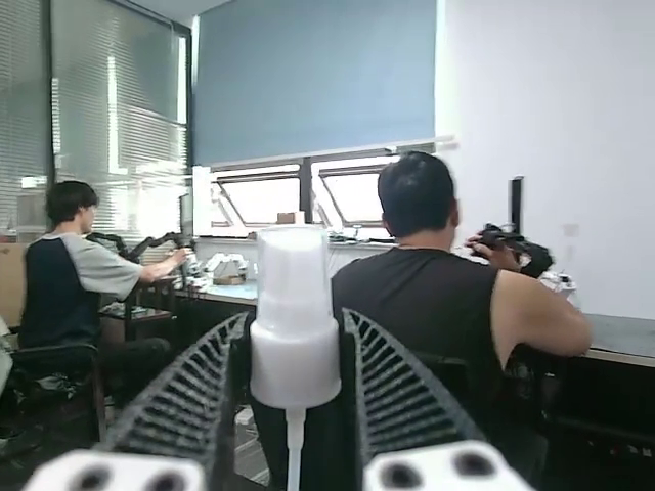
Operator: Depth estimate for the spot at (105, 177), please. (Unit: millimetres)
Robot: 2811 mm
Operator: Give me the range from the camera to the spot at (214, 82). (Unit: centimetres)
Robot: 281.4 cm
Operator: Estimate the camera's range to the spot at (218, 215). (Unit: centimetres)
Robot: 297.0 cm
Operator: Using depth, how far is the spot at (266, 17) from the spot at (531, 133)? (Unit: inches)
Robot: 62.4 in
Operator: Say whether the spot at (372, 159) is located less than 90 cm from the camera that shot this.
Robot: nope
